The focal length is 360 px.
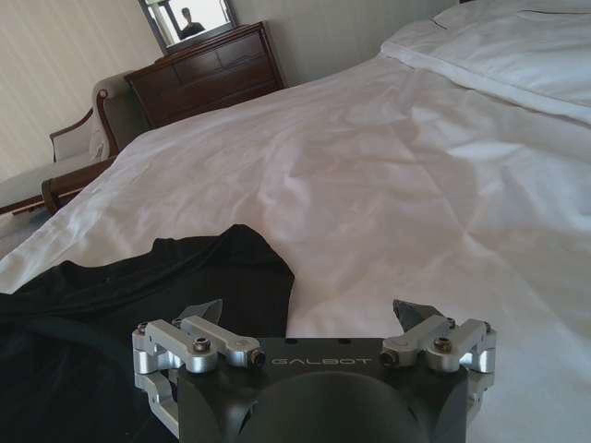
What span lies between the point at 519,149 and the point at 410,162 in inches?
5.83

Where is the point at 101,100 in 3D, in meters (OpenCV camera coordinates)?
(-1.404, -0.922, 2.648)

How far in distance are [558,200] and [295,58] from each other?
3161 millimetres

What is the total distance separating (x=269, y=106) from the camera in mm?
1195

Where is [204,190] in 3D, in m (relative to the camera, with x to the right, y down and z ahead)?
(-0.172, -0.068, 0.717)

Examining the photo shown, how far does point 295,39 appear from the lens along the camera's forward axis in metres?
3.090

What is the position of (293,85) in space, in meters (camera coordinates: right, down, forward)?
(0.017, -1.260, 3.257)

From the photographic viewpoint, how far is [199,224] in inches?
23.65

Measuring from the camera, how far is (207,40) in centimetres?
276.3

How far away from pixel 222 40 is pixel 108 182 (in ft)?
6.675

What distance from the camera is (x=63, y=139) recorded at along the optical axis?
3.416 meters

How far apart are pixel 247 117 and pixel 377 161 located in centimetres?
65.7

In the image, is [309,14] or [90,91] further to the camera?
[90,91]

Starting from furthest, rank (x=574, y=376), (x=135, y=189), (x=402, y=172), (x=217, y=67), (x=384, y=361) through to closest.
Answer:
(x=217, y=67) → (x=135, y=189) → (x=402, y=172) → (x=574, y=376) → (x=384, y=361)

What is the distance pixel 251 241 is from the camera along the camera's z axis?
488 millimetres

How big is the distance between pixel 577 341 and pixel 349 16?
3330 millimetres

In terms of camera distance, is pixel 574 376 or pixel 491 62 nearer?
pixel 574 376

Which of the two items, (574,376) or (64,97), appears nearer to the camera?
(574,376)

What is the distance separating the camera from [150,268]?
1.688ft

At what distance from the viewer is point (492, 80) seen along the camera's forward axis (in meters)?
0.631

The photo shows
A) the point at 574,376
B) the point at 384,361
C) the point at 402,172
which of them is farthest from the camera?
the point at 402,172

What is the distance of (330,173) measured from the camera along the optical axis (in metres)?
0.592

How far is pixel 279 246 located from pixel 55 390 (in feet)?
0.953
